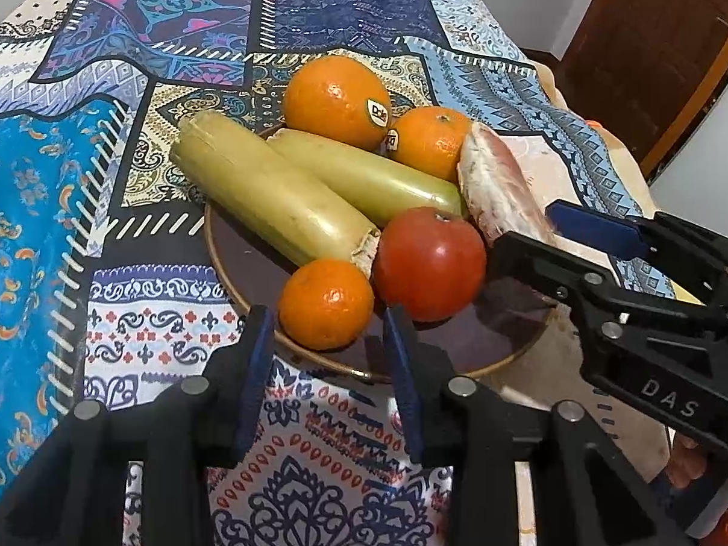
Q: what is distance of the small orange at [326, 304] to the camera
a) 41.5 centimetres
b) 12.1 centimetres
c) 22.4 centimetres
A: b)
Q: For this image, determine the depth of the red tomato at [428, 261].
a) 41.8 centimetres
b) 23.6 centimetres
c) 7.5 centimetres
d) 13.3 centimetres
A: d)
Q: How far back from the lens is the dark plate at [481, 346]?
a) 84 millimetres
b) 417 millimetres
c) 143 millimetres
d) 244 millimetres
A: c)
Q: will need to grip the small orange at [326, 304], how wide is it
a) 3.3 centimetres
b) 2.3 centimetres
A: a)
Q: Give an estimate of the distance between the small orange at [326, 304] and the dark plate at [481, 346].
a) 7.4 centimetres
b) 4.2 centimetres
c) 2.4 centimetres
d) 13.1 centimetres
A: a)
